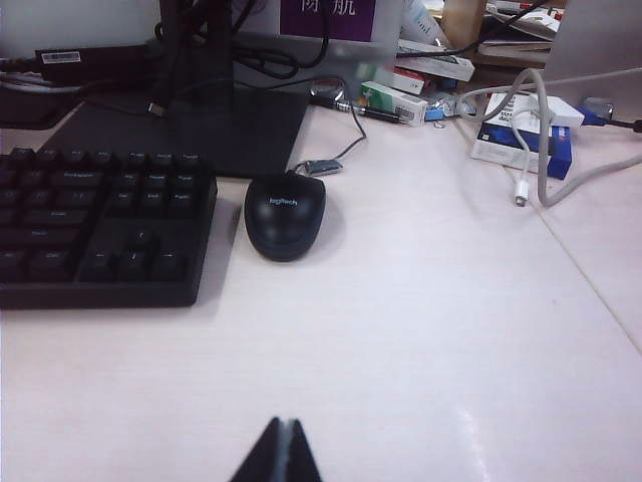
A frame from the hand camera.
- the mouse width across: 0.060 m
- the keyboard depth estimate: 0.299 m
